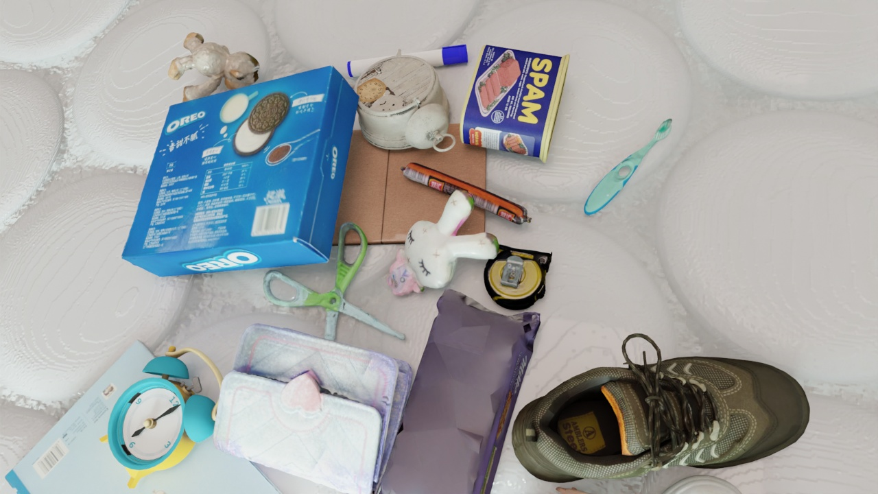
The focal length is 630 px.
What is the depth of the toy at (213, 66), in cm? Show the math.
Edges: (168, 68), (259, 68)
Real size ≈ 11.1 cm
Apparent size = 259 - 168 = 91 px
Distance = focal length × real size / apparent size = 630 × 11.1 / 91 = 76.8 cm
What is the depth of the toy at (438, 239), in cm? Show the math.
Edges: (395, 295), (492, 234)
Real size ≈ 11.2 cm
Apparent size = √((492 - 395)² + (295 - 234)²) = 115 px
Distance = focal length × real size / apparent size = 630 × 11.2 / 115 = 61.4 cm
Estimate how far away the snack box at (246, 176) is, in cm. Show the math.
Edges: (122, 256), (353, 90)
Real size ≈ 29.9 cm
Apparent size = √((353 - 122)² + (256 - 90)²) = 284 px
Distance = focal length × real size / apparent size = 630 × 29.9 / 284 = 66.3 cm
